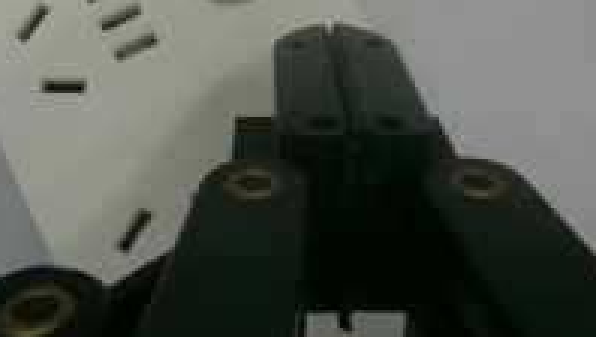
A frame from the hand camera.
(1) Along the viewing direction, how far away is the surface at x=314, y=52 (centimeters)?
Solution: I'd estimate 9.7 cm.
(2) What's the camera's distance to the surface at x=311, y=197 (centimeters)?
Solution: Looks like 8.4 cm.
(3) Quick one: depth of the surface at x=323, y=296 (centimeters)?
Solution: Its depth is about 9.0 cm.
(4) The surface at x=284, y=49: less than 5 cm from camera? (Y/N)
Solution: N.
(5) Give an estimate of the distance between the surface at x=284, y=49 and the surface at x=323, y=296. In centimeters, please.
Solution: 3.6 cm
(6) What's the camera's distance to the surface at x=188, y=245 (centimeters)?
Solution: I'd estimate 6.7 cm.
